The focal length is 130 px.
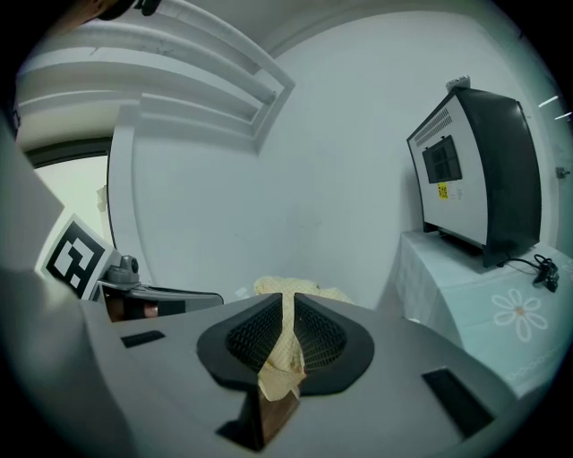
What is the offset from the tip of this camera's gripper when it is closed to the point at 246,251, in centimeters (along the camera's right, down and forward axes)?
(-26.8, 11.1, 79.9)

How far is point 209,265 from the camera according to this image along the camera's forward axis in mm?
688

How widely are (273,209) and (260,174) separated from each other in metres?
0.329

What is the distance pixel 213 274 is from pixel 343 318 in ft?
2.653

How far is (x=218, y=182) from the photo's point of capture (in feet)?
2.653

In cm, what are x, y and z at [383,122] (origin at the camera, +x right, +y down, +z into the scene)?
(56.2, -61.0, 56.2)

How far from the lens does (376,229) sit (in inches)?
28.65

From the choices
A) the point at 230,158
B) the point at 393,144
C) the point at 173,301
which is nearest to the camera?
the point at 173,301

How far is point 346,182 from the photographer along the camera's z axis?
2.543 feet

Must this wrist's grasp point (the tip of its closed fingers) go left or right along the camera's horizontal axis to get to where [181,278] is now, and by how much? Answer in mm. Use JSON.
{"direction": "left", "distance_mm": 523}

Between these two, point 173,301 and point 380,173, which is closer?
point 173,301

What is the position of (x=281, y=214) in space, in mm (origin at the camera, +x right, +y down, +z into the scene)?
(-40, -113, 1093)

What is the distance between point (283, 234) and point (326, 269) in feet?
1.448

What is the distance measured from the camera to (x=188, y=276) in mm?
588

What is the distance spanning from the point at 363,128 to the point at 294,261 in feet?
3.545

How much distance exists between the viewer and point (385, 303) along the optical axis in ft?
2.454

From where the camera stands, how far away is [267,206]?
1129 millimetres

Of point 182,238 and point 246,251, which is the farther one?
point 246,251

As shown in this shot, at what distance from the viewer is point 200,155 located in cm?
72.6

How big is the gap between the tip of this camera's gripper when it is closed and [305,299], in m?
0.025

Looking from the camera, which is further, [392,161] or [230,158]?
[230,158]

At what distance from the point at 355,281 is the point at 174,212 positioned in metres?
1.194

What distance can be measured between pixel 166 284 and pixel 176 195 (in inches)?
18.18

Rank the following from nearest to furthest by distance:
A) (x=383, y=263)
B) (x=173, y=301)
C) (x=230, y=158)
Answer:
(x=173, y=301) → (x=383, y=263) → (x=230, y=158)

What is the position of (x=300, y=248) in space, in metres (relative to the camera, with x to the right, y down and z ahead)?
(0.110, 0.159, 1.056)

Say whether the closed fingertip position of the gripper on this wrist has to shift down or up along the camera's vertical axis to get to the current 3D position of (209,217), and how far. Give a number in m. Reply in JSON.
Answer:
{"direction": "up", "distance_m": 0.114}

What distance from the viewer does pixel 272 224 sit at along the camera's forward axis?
1.160m
